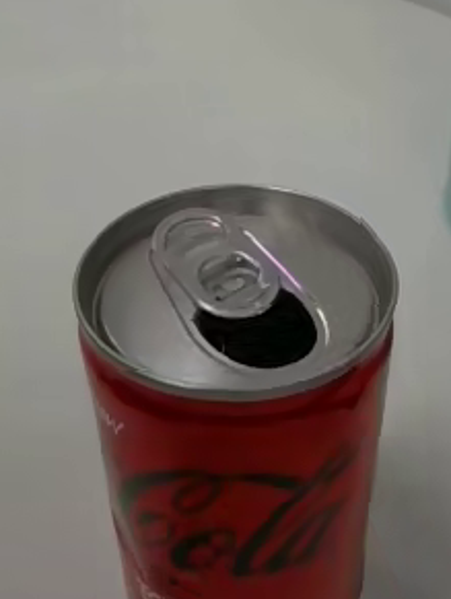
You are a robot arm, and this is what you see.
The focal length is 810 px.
The camera is separated from the can at (237, 445) by 12.1 cm.
Measured point to point, the can at (237, 445) and the surface at (143, 198) are 22.9 cm apart.
A string stretched from the surface at (165, 457) to the surface at (159, 412) would measure 1.0 cm.
From where the picture was taken, the surface at (219, 346) is about 12.5 cm away.
Between the surface at (159, 412) and the surface at (435, 445), the lens is nearest to the surface at (159, 412).
